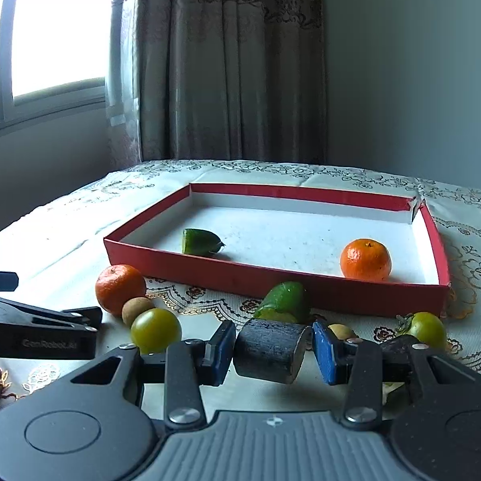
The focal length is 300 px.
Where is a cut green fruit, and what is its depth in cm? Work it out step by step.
Position in the image: (200, 241)
Endpoints: (181, 240), (224, 245)
Size in the image = √((224 - 181)² + (245 - 240)²) = 43 px
Physical size ≈ 4.3 cm
Depth = focal length · physical size / size in the image = 300 · 4.3 / 43 = 30.0 cm
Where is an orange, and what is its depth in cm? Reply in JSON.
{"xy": [365, 259], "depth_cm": 23.3}
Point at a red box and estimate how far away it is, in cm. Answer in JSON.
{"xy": [356, 292], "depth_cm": 20.7}
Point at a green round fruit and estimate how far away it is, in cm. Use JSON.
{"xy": [155, 330], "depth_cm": 17.4}
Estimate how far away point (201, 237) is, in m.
0.278
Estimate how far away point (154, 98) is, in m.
0.720
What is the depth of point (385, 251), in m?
0.238
